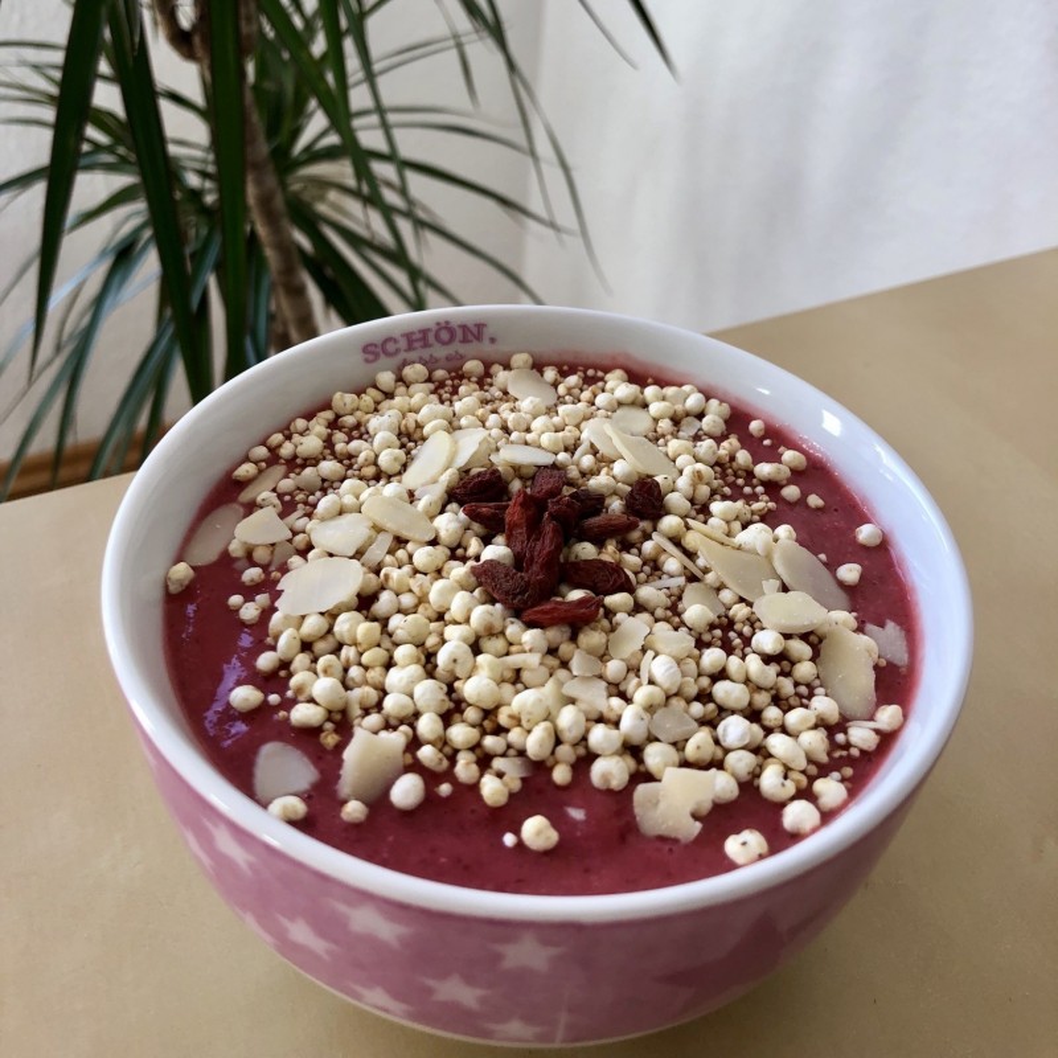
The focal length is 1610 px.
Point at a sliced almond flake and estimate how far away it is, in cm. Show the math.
Position in the image: (848, 672)
Edge pixels: (835, 624), (861, 718)
Size in pixels = √((861 - 835)² + (718 - 624)²) = 98 px
True size ≈ 1.7 cm
Depth = focal length × true size / size in pixels = 1610 × 1.7 / 98 = 27.9 cm
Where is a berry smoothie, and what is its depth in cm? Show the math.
Position in the image: (541, 628)
Edge pixels: (171, 602), (911, 655)
Size in pixels = √((911 - 171)² + (655 - 602)²) = 742 px
True size ≈ 12.7 cm
Depth = focal length × true size / size in pixels = 1610 × 12.7 / 742 = 27.6 cm
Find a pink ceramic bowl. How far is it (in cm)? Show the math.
Position in the image: (474, 927)
Edge pixels: (103, 583), (877, 854)
Size in pixels = √((877 - 103)² + (854 - 583)²) = 820 px
True size ≈ 12.2 cm
Depth = focal length × true size / size in pixels = 1610 × 12.2 / 820 = 24.0 cm
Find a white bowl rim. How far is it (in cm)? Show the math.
Position in the image: (492, 899)
Edge pixels: (109, 648), (948, 734)
Size in pixels = √((948 - 109)² + (734 - 648)²) = 843 px
True size ≈ 12.1 cm
Depth = focal length × true size / size in pixels = 1610 × 12.1 / 843 = 23.1 cm
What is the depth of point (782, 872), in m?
0.227
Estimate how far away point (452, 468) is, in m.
0.307
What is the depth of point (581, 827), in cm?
24.9
